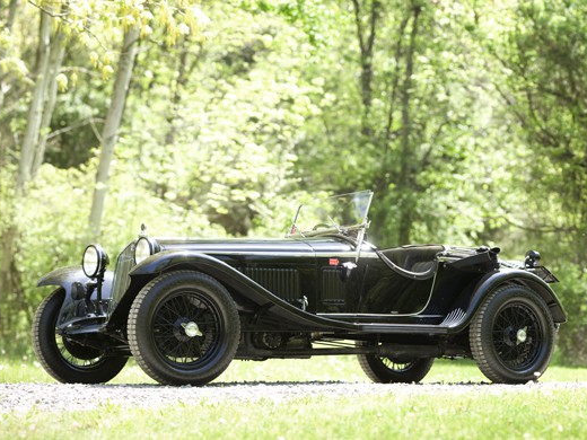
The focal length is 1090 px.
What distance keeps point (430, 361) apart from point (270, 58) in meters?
13.8

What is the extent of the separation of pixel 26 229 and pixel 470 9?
13.3 m

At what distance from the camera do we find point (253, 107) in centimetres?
2050

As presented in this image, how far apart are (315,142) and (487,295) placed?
2061 cm

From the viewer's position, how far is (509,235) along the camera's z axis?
29.7 metres

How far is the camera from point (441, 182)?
26208 millimetres

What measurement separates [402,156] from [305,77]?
668 centimetres

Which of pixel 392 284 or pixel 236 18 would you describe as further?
pixel 236 18

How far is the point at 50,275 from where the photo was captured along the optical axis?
34.7ft

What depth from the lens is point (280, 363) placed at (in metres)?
16.6

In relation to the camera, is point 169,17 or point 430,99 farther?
point 430,99

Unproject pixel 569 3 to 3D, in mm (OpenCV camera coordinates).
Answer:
(5549, -4346, 21858)

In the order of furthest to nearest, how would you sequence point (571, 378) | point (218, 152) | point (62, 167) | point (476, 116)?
1. point (62, 167)
2. point (476, 116)
3. point (218, 152)
4. point (571, 378)

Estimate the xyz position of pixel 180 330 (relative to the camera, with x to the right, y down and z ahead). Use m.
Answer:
(-0.93, 0.90, 8.95)

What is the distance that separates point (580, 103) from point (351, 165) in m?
6.85

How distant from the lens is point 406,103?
26.9 metres

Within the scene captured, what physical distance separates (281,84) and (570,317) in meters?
6.89

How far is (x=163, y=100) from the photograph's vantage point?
29.1 meters

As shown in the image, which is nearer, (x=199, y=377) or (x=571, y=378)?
(x=199, y=377)

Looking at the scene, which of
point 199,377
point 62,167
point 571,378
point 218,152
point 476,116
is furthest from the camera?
point 62,167

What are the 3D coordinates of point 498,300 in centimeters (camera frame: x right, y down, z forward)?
(196, 77, 1042)

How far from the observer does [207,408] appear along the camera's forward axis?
7.35 meters

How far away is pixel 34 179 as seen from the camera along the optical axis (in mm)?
20625
